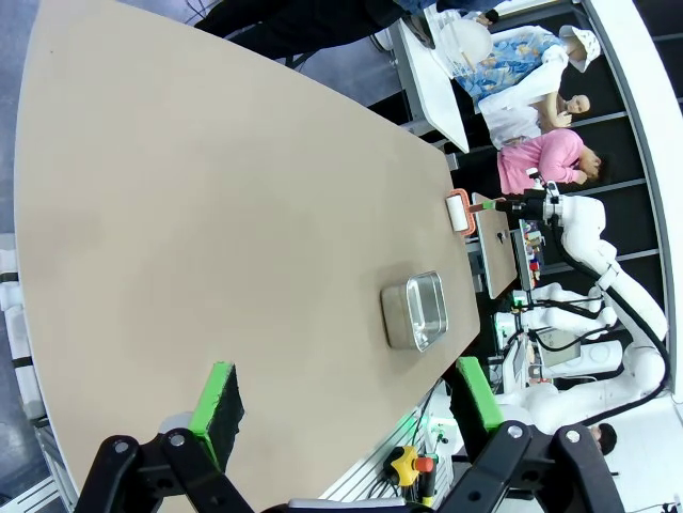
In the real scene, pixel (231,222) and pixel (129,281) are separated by 13.7 cm, point to point.
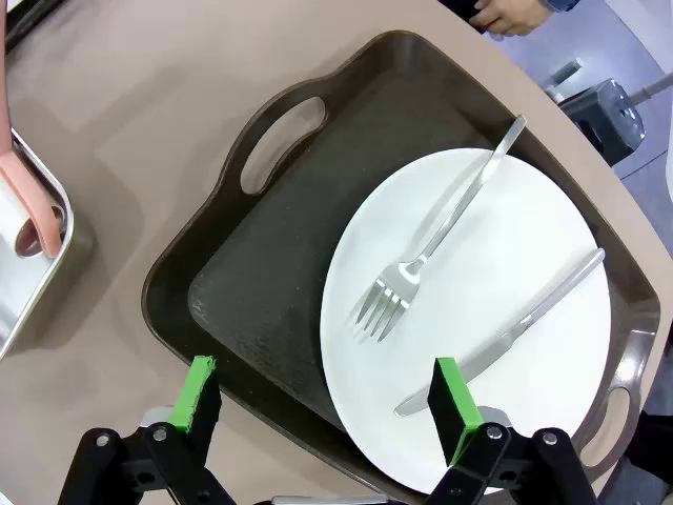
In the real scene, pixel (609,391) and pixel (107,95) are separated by 50.9 cm, point to point.
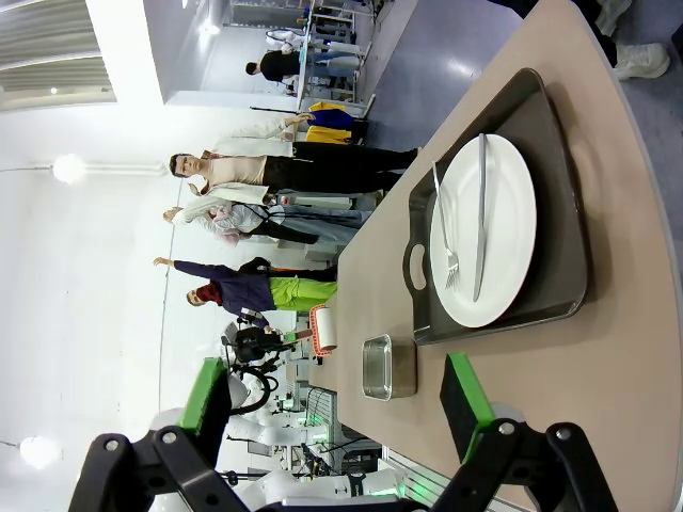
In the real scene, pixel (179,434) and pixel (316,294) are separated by 342.5 cm, point to point.
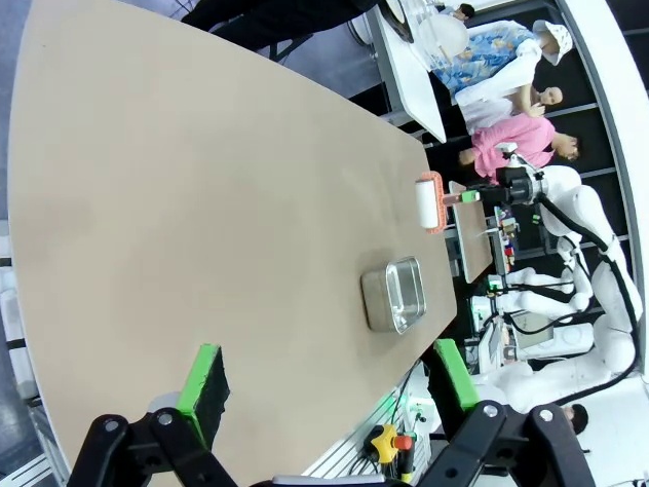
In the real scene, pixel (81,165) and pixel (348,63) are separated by 335.2 cm, point to point.
